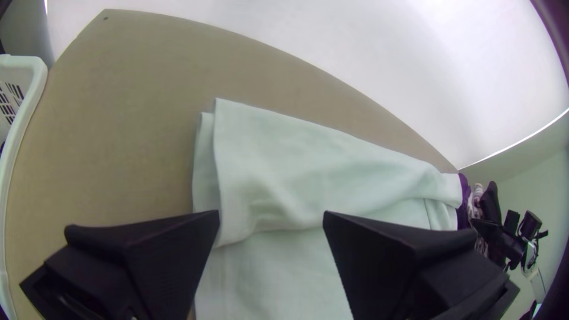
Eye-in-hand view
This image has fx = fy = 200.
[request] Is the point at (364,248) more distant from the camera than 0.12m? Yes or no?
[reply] no
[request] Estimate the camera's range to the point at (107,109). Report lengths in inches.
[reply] 5in
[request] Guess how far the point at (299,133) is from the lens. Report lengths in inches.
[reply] 8in
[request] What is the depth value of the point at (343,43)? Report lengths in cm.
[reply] 34cm
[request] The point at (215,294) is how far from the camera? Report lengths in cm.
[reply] 13cm
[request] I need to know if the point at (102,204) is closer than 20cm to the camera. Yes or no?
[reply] yes
